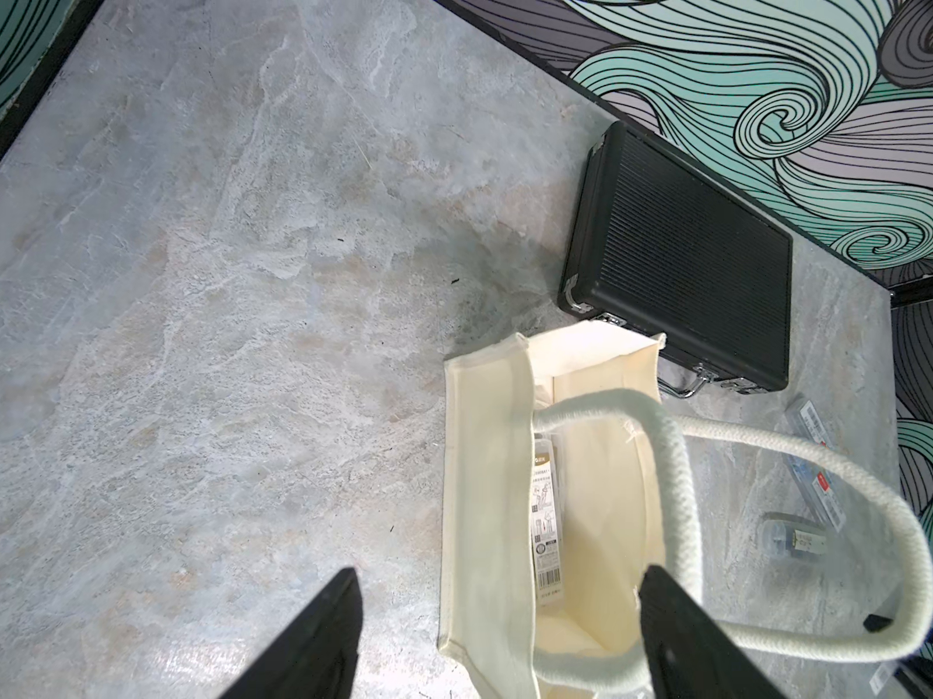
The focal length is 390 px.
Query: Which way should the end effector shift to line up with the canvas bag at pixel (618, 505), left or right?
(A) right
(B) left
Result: A
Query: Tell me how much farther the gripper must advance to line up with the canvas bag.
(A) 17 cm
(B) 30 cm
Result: A
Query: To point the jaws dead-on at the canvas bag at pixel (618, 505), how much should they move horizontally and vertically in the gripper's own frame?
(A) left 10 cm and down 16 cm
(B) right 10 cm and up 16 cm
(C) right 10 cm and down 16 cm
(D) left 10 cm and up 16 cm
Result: C
